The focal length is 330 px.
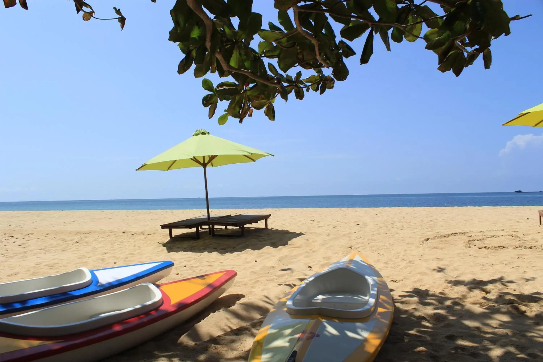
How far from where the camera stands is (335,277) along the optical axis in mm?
3123

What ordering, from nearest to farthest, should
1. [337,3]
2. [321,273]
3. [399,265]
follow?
[337,3] → [321,273] → [399,265]

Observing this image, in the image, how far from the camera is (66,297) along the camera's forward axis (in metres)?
2.92

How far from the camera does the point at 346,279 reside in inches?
123

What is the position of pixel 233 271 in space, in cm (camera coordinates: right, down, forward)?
(-42, 101, 369)

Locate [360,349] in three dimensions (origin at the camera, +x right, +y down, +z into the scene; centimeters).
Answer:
(52, 98, 193)

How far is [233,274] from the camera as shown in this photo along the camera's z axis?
11.9 feet

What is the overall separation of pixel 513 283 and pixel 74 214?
666 inches

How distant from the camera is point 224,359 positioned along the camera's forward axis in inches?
90.6

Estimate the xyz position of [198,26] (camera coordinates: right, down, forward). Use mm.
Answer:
(-439, -931, 2004)

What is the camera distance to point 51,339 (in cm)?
218

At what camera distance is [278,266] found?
4.65m

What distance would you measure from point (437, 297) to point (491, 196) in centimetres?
7615

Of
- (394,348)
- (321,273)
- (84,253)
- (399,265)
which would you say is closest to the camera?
(394,348)

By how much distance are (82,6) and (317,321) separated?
2.80 metres

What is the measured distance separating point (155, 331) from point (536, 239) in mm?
6135

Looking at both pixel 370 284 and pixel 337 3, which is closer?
pixel 337 3

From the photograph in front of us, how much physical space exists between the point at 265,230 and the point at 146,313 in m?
5.16

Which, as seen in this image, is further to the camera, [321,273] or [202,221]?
[202,221]

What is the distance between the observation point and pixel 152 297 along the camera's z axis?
293 cm

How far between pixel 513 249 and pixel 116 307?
5528 mm

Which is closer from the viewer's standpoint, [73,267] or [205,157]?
[73,267]

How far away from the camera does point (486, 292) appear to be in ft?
11.0
